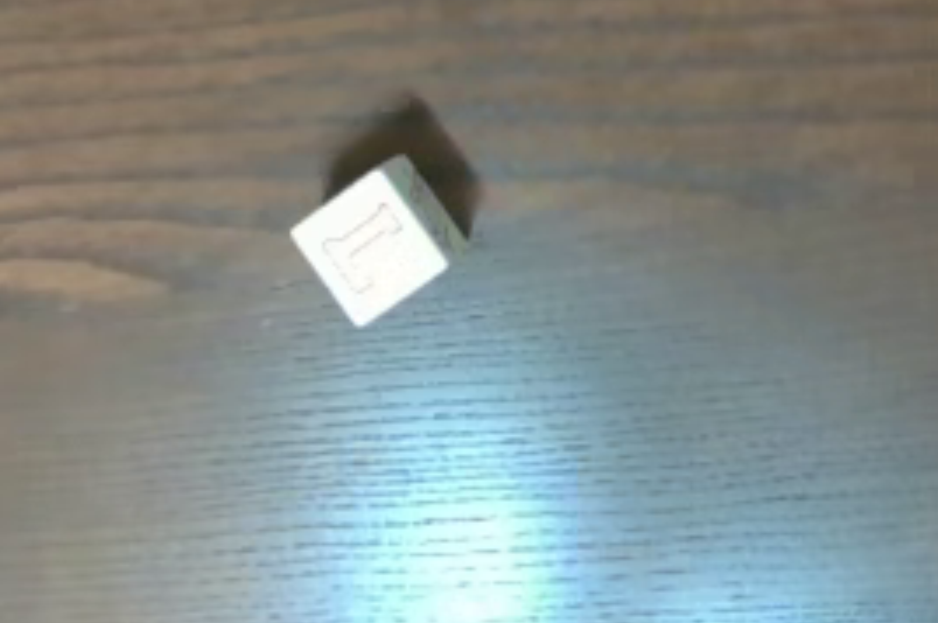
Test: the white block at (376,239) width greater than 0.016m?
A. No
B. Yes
B
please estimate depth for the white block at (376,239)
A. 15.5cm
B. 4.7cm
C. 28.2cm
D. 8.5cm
C
